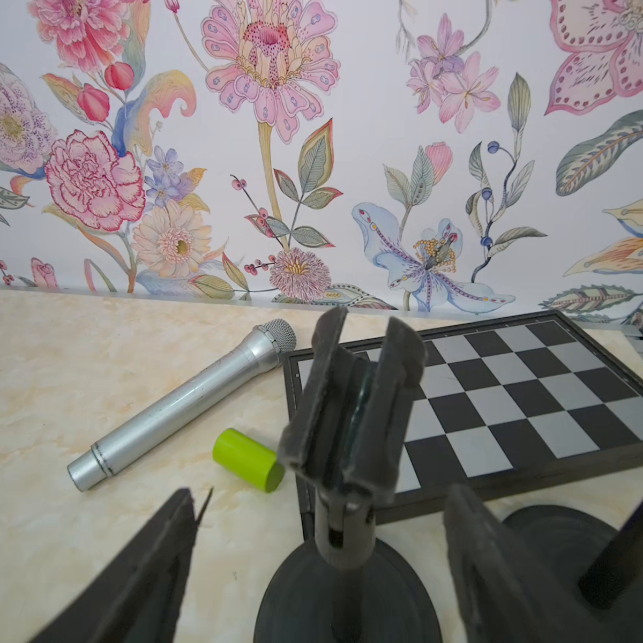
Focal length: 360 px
the stand @ (343, 561) ahead of fingertips along the gripper's pointing direction	2.0 cm
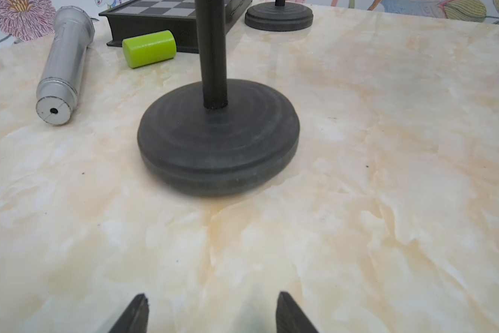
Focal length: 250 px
the green cylinder @ (149, 48) ahead of fingertips along the gripper's pointing direction	26.4 cm
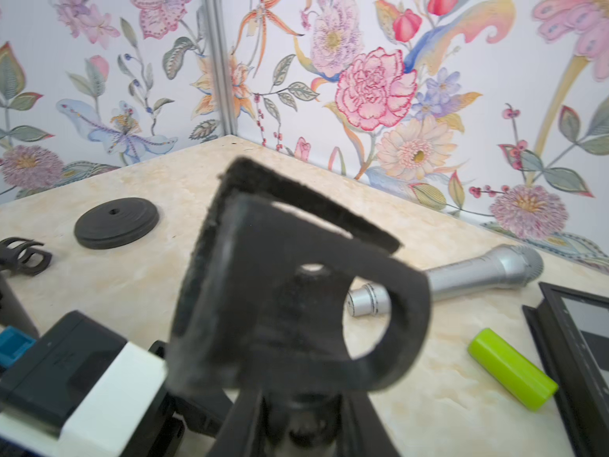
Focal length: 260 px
the loose black clip @ (22, 257) ahead of fingertips along the gripper's pointing direction	22.0 cm
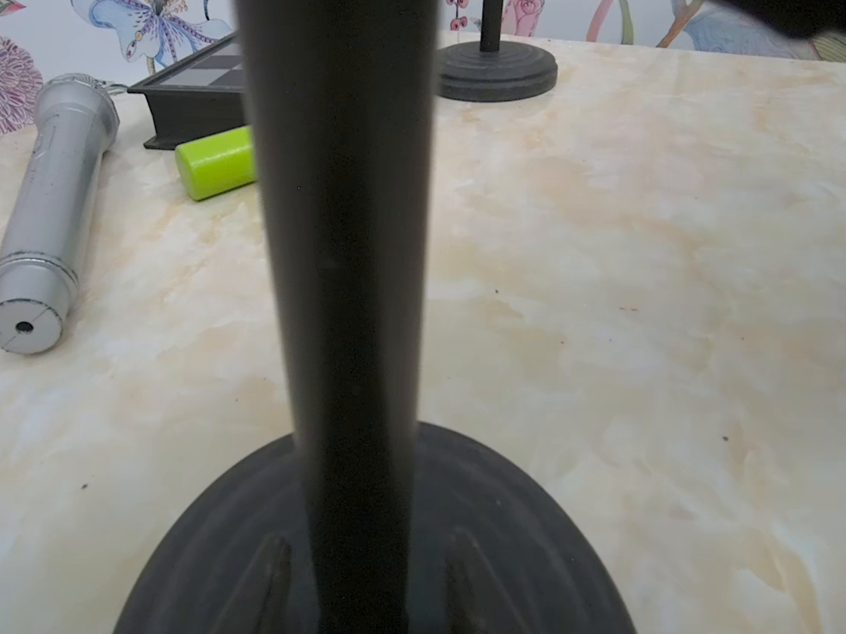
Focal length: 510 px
the green cylinder @ (213, 163) ahead of fingertips along the gripper's pointing direction	22.2 cm
